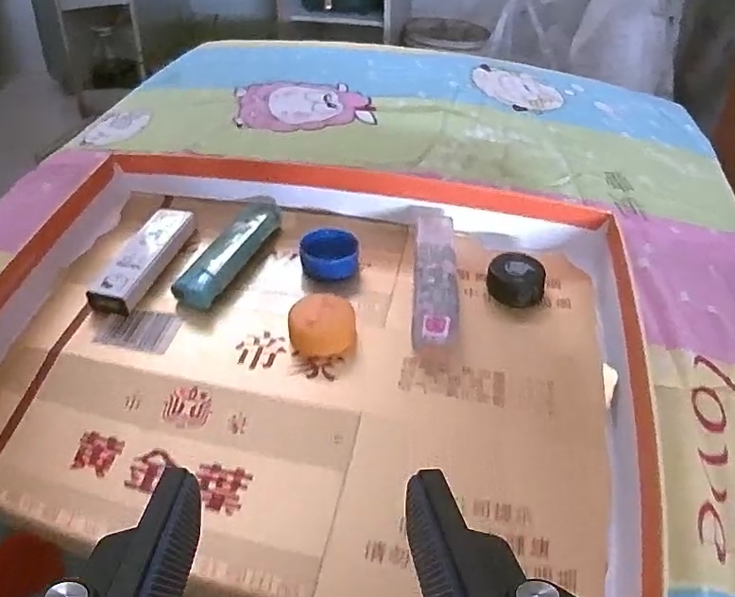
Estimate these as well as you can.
Depth of the point at (68, 548) from the viewer in centimeters?
Answer: 17.0 centimetres
Tell me which of the point at (170, 177) and the point at (469, 316) sits nearer to the lens.
Answer: the point at (469, 316)
Give the 3D distance separating the point at (170, 177) and the point at (651, 10). Measure in centimeters.
Answer: 125.6 centimetres
Which is closer to where the photo was taken from, the point at (651, 10) or the point at (340, 442)?
Answer: the point at (340, 442)
Which of the point at (238, 226) or the point at (18, 429) is the shorter distance from the camera?
Answer: the point at (18, 429)
